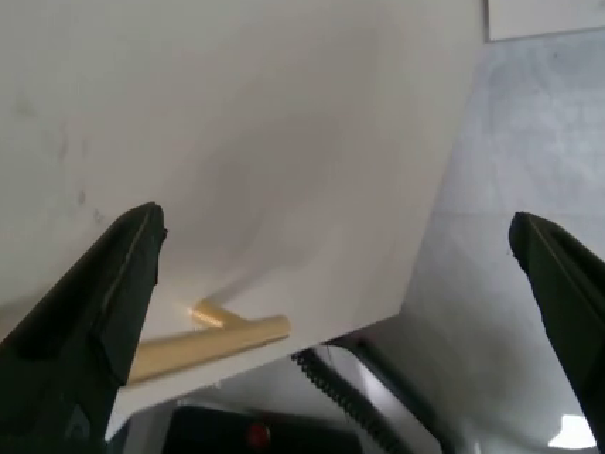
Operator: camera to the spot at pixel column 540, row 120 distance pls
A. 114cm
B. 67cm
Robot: B
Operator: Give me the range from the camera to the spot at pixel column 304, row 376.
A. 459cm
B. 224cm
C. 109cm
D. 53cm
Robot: D
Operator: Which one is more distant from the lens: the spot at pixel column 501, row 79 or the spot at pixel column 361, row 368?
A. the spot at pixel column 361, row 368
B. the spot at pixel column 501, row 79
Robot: B
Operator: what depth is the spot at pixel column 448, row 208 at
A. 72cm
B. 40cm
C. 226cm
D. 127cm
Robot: A
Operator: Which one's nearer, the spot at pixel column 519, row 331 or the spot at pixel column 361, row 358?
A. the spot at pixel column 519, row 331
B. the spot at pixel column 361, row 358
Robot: B
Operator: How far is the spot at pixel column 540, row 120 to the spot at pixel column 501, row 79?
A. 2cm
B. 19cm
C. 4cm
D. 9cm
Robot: D
